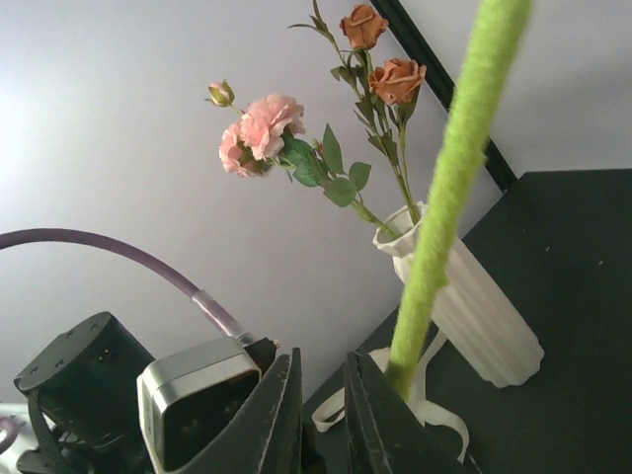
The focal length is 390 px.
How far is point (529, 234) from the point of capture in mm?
630

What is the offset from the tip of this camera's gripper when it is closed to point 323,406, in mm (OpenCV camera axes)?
(16, 249, 552)

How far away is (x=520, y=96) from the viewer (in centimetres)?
64.1

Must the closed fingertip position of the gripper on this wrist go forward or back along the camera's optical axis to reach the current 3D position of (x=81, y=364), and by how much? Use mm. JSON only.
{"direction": "forward", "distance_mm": 104}

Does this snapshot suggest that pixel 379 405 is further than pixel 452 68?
No

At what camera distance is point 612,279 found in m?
0.464

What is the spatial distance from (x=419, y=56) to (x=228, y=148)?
459 mm

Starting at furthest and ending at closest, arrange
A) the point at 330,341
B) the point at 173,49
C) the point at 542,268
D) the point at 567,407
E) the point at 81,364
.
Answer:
the point at 330,341, the point at 173,49, the point at 542,268, the point at 567,407, the point at 81,364

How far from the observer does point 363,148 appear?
0.739 meters

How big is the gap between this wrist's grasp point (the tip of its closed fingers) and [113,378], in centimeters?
16.3

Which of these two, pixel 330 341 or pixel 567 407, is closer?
pixel 567 407

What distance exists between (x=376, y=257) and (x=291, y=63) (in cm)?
39.6

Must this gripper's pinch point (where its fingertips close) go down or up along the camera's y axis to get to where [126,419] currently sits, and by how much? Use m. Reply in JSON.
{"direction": "down", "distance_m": 0.067}

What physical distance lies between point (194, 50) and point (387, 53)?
353 mm

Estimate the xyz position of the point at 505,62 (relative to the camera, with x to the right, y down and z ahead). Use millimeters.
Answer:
(34, -30, 66)

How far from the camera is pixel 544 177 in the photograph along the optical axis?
0.718 meters

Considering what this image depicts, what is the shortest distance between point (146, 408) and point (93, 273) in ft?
1.873

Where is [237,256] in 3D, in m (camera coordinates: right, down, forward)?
(-0.135, 0.033, 0.700)

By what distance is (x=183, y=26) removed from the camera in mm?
621

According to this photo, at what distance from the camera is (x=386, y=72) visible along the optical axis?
347mm

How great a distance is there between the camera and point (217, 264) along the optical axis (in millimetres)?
692

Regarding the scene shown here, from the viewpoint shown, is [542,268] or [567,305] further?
[542,268]

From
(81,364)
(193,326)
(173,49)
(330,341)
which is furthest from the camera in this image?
(330,341)

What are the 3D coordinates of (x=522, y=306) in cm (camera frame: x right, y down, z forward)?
(29.0, 9.4, 52.8)

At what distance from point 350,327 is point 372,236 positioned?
18.9 centimetres

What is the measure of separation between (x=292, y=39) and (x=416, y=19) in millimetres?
227

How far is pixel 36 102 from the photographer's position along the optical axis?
57.8 cm
